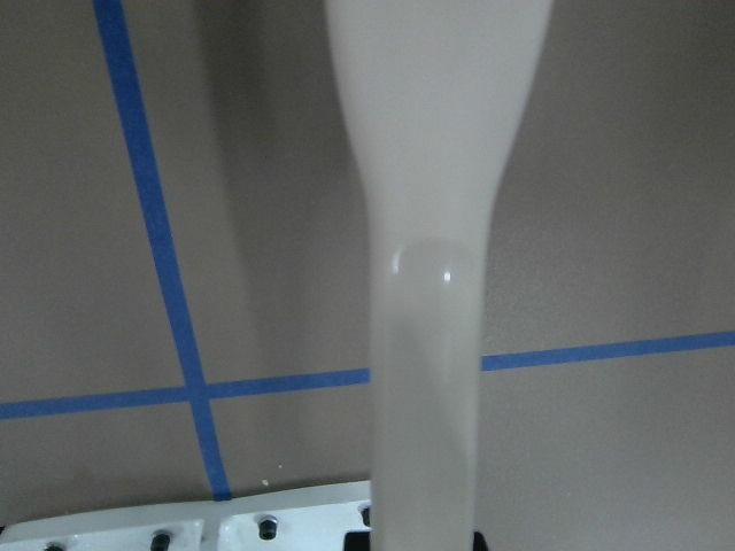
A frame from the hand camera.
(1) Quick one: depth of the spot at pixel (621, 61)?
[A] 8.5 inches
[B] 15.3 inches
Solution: [A] 8.5 inches
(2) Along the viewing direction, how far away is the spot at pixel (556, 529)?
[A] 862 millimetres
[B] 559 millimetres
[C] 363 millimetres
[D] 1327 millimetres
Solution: [C] 363 millimetres
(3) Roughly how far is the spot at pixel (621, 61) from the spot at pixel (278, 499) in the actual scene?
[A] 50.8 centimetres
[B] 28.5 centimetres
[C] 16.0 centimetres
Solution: [B] 28.5 centimetres
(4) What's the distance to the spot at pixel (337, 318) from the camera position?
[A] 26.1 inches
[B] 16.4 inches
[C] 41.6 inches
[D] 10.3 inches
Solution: [D] 10.3 inches
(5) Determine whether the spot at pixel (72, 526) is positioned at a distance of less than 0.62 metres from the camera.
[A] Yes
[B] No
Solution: [A] Yes
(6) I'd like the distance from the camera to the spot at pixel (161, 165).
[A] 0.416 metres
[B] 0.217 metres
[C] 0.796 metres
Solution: [B] 0.217 metres
